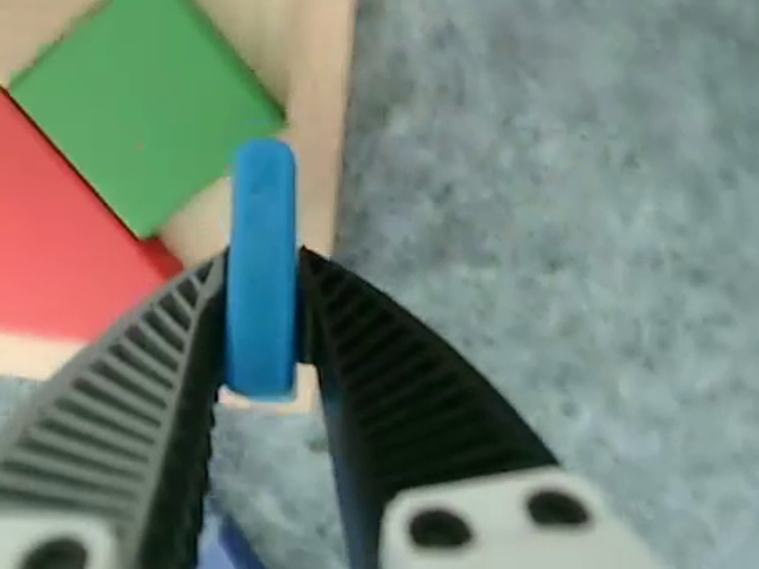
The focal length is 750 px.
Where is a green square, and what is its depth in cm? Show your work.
Location: (142, 94)
Edges: (81, 21), (211, 181)
Size in the image = √((211 - 81)² + (181 - 21)²) = 206 px
Physical size ≈ 3.5 cm
Distance = focal length · physical size / size in the image = 750 · 3.5 / 206 = 12.7 cm
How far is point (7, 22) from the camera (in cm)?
13.0
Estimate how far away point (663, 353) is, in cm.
14.8
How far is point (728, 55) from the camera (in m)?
0.131
